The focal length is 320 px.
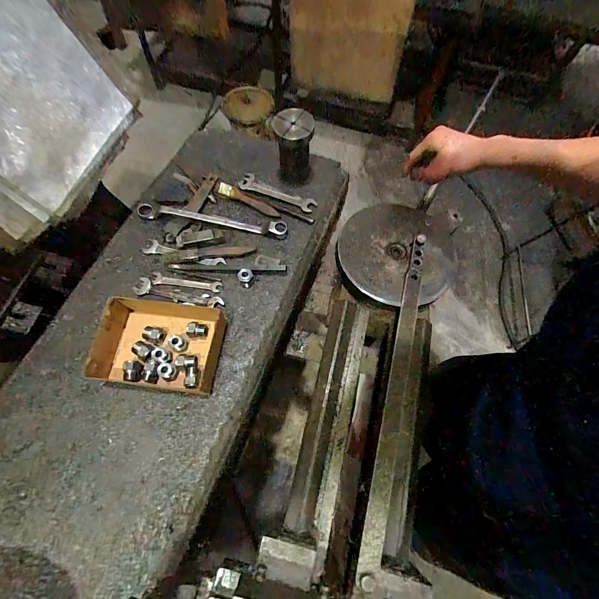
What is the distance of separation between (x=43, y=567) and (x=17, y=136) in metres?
0.51

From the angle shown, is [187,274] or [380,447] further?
[187,274]

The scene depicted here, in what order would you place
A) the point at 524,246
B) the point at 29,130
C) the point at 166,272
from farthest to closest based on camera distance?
the point at 524,246
the point at 166,272
the point at 29,130

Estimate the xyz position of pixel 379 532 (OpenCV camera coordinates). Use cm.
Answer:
(8.9, 26.0, 35.9)

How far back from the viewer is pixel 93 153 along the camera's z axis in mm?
462

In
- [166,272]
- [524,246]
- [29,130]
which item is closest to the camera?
[29,130]

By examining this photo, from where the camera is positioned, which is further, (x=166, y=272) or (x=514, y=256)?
(x=514, y=256)

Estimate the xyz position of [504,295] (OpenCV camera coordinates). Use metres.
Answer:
(0.940, -0.016, 1.473)

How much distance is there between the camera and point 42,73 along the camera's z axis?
394 mm

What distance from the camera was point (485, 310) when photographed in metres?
1.47

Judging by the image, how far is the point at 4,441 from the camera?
16.79 inches

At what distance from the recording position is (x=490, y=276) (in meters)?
1.52

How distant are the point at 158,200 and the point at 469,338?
53.53 inches

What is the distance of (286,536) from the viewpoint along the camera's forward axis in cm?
37.0

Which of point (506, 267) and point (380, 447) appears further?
point (506, 267)

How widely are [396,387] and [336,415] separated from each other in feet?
0.29

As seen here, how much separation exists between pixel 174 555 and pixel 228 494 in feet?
0.34

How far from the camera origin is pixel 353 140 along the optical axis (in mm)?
1884

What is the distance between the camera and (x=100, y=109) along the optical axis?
459mm

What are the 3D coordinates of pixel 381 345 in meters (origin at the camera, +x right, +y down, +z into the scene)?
(0.154, 0.086, 0.605)

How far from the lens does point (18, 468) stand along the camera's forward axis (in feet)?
1.37

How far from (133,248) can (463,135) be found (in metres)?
0.54

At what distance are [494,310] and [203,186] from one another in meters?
1.40
